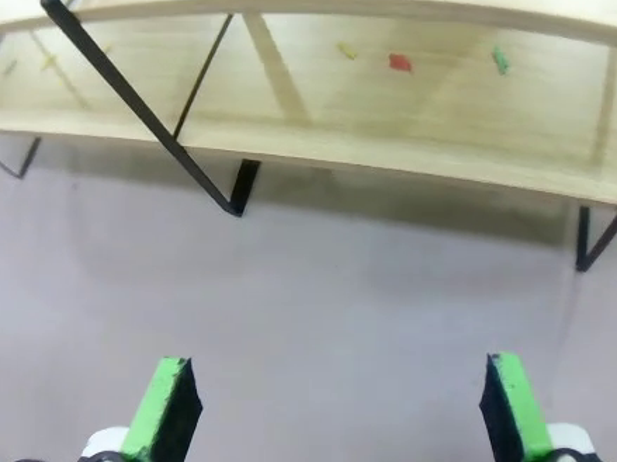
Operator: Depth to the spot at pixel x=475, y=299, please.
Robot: 49.7 centimeters
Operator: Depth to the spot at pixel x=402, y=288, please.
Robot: 52.2 centimeters
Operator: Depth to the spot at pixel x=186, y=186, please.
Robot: 63.8 centimeters
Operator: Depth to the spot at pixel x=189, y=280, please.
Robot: 58.8 centimeters
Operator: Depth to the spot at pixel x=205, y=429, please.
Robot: 52.0 centimeters
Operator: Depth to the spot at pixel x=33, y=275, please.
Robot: 65.6 centimeters
